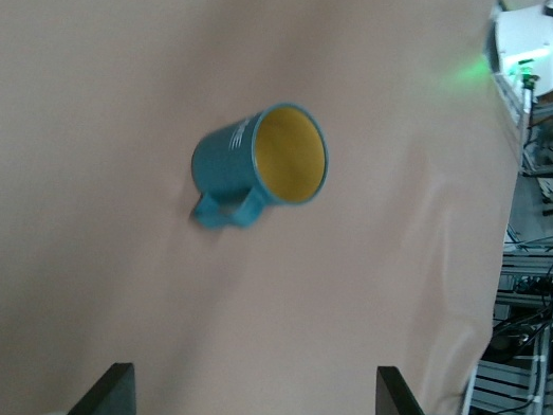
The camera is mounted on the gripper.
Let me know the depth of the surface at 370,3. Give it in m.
about 0.576m
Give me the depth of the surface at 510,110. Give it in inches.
about 35.4in
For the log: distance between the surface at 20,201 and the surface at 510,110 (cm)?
about 95.1cm
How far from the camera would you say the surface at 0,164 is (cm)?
about 27.8cm
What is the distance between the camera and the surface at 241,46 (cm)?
about 42.0cm
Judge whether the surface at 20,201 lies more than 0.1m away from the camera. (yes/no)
yes
